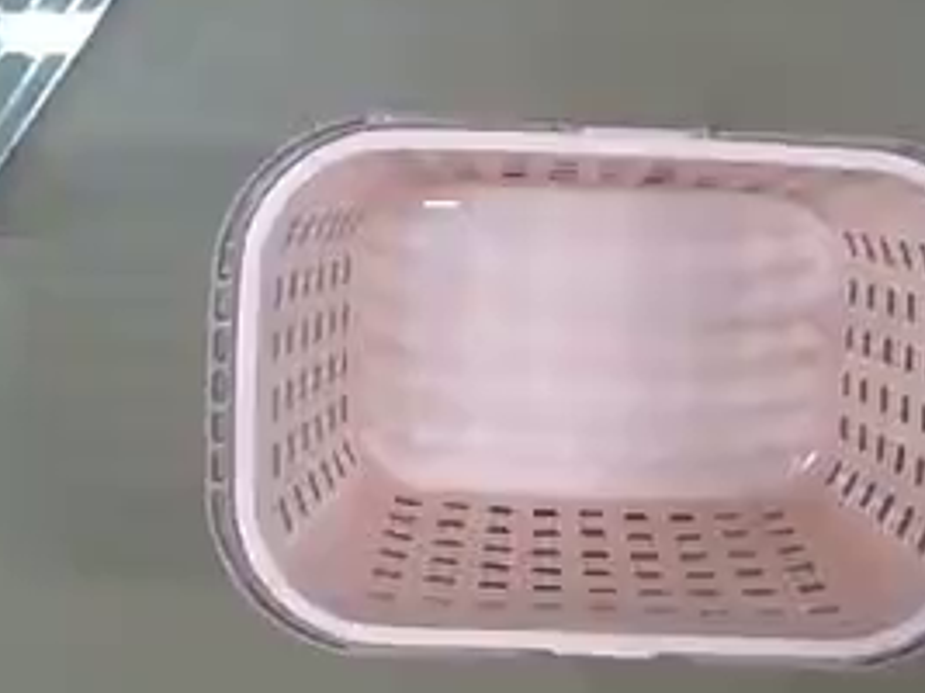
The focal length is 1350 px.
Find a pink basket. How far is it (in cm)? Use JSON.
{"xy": [621, 396], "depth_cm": 66.7}
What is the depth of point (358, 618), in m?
0.508
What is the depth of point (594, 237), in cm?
65.6
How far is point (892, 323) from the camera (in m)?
0.593
